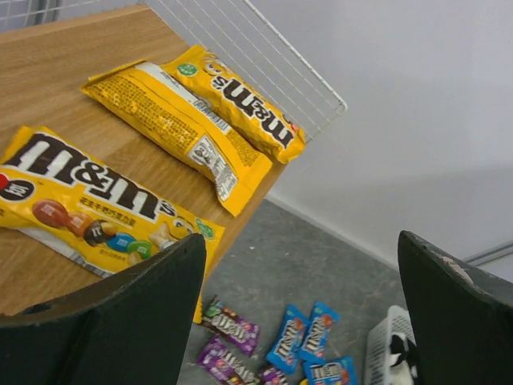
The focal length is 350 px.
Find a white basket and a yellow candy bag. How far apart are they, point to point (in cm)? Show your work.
White basket: pixel (377, 364), depth ≈ 75.1 cm
Yellow candy bag: pixel (52, 192), depth ≈ 16.3 cm
Offset across the image ≈ 46.6 cm
Depth offset = 75.1 - 16.3 = 58.8 cm
Distance = sqrt(offset across the image^2 + depth offset^2) = sqrt(46.6^2 + 58.8^2) = 75.0 cm
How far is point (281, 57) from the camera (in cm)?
30.1
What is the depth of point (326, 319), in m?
0.787
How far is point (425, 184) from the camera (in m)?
0.848
